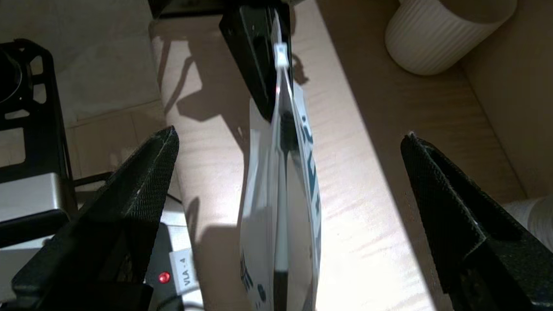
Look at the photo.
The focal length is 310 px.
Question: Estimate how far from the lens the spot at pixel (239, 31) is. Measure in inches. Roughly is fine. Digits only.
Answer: 7

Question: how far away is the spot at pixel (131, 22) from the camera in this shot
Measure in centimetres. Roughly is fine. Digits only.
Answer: 129

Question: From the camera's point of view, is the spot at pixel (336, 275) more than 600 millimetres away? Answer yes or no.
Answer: No.

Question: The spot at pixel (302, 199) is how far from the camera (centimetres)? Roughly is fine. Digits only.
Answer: 16

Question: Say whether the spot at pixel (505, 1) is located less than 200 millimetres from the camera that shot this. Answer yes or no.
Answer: No.

